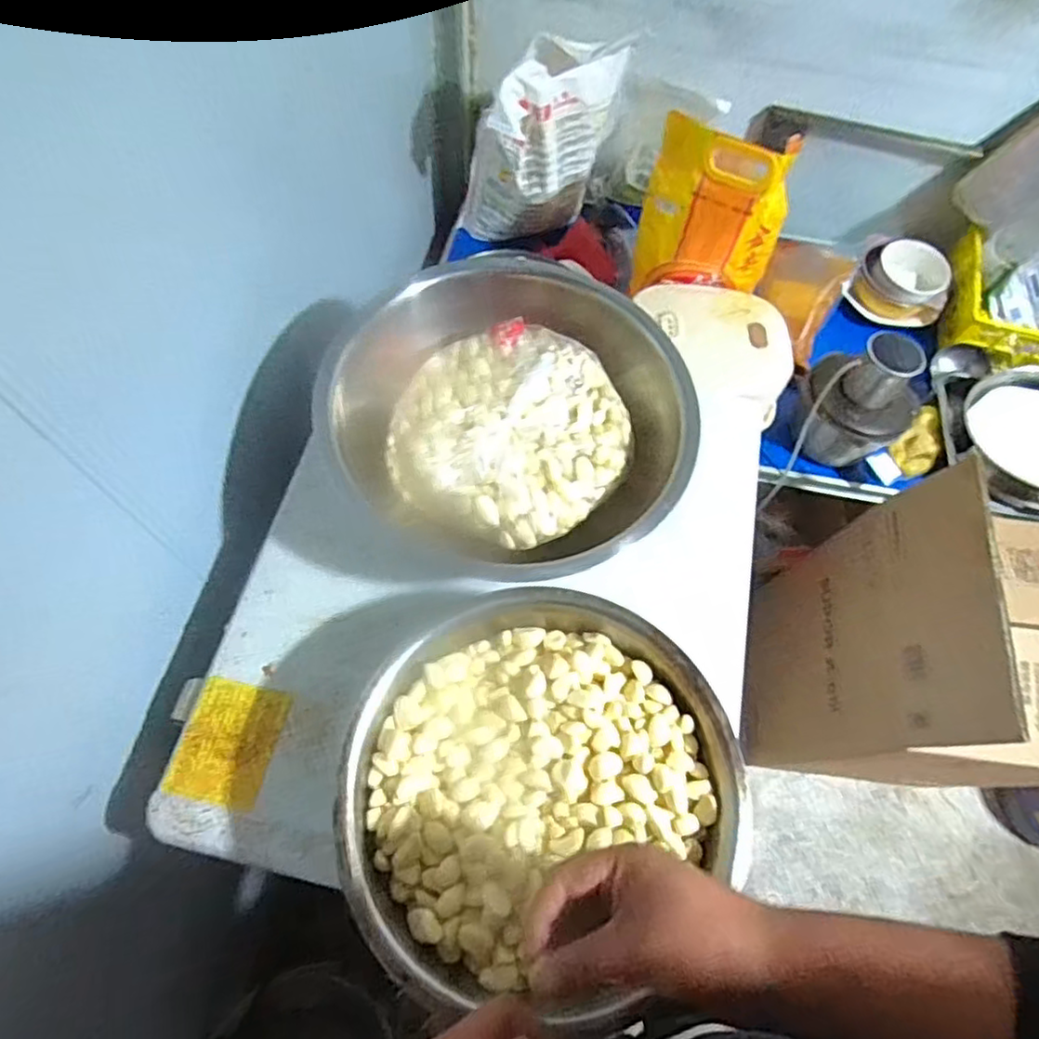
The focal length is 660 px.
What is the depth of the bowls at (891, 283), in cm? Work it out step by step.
Endpoints: (845, 286), (951, 286)
Real span ≈ 20.4 cm
Span in pixels = 951 - 845 = 106 px
Depth = focal length * real span / span in pixels = 660 * 20.4 / 106 = 127.0 cm
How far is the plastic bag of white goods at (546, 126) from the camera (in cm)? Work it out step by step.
Endpoints: (567, 39), (504, 243)
Real span ≈ 37.6 cm
Span in pixels = sqrt((567 - 504)^2 + (243 - 39)^2) = 214 px
Depth = focal length * real span / span in pixels = 660 * 37.6 / 214 = 116.0 cm
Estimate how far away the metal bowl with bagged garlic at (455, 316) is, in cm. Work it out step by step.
Endpoints: (312, 415), (700, 415)
Real span ≈ 42.0 cm
Span in pixels = 700 - 312 = 388 px
Depth = focal length * real span / span in pixels = 660 * 42.0 / 388 = 71.4 cm
